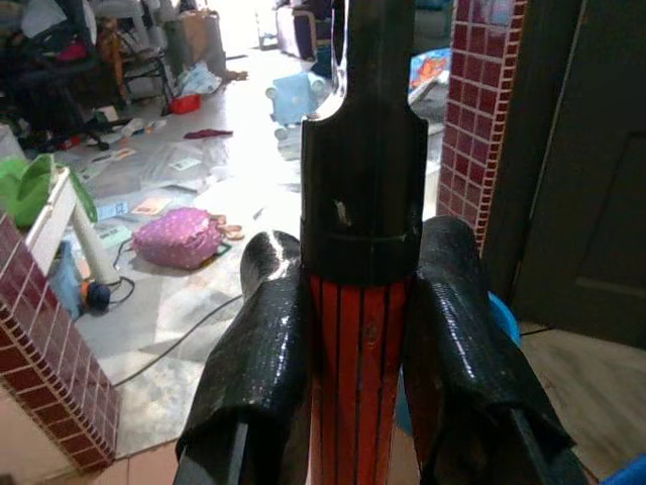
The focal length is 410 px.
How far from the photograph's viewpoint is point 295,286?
76 mm

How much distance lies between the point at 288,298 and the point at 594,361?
1.109 m

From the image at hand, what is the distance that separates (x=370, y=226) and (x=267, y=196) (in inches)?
66.03

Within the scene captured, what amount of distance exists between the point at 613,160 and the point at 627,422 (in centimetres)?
53.3

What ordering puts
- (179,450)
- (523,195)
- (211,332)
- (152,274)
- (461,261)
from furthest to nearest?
(152,274) > (211,332) > (523,195) > (461,261) > (179,450)

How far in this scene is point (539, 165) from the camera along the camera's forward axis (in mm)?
853

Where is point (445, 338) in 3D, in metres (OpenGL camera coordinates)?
(0.018, -0.014, -0.061)

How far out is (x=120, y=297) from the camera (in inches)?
50.23

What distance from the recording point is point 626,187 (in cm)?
81.0

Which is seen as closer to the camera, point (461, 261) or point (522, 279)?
point (461, 261)

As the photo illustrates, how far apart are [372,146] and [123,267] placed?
59.42 inches

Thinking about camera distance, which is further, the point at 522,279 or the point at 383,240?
the point at 522,279

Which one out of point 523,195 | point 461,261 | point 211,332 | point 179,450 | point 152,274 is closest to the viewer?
point 179,450

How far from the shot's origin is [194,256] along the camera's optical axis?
4.335 feet

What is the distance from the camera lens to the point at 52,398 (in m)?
0.724

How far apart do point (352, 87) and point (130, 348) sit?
3.975 ft

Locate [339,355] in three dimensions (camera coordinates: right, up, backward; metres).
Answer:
(0.003, -0.022, -0.080)

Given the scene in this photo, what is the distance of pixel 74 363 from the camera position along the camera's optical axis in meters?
0.803

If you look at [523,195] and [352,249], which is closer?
[352,249]

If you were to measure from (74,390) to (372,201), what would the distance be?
0.897 m

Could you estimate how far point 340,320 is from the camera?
0.076m

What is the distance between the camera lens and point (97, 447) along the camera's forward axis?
2.698ft

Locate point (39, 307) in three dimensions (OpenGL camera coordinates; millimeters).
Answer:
(-504, -116, -725)
